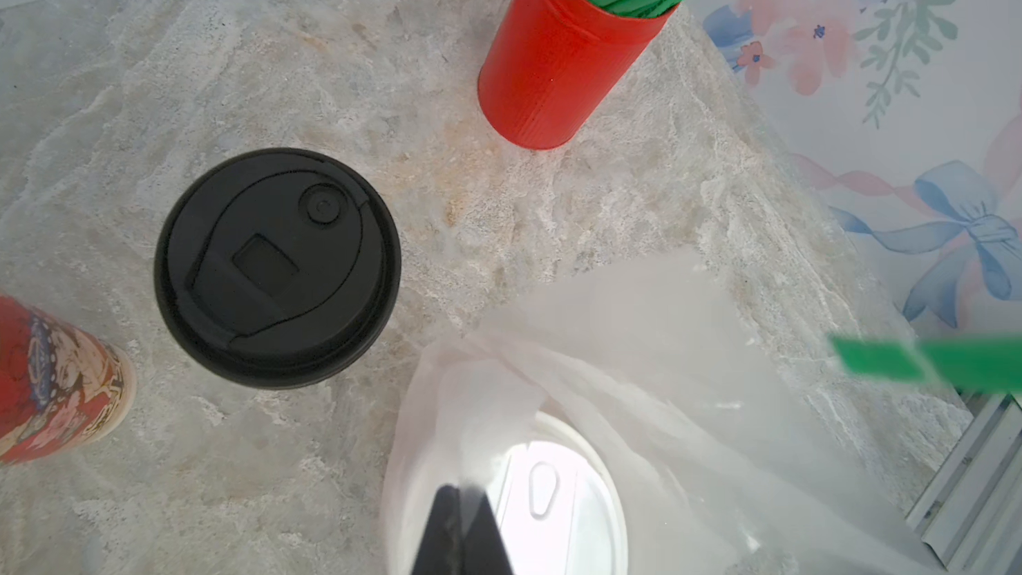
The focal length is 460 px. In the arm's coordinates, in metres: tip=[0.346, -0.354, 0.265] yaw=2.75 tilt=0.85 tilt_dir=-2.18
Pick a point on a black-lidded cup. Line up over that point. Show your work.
Black-lidded cup: at (278, 246)
Going straight down, the gripper lands at: (381, 448)
Error right in the picture ≈ -0.054 m
Error up in the picture ≈ 0.071 m
Picture right, in the arm's axes = (cos(yaw), sin(yaw)) = (cos(2.75), sin(2.75)) = (-0.924, 0.382)
Picture up, in the arm's axes = (-sin(yaw), cos(yaw)) = (-0.382, -0.924)
Move = error right * picture right + error up * picture up = -0.054 * (-0.924, 0.382) + 0.071 * (-0.382, -0.924) = (0.023, -0.086) m
New position = tip + move = (0.346, -0.354) + (0.023, -0.086) = (0.369, -0.440) m
Length of the move = sqrt(0.023^2 + (-0.086)^2) = 0.089 m
Lined up already (within 0.02 m)? 0.089 >= 0.02, so no
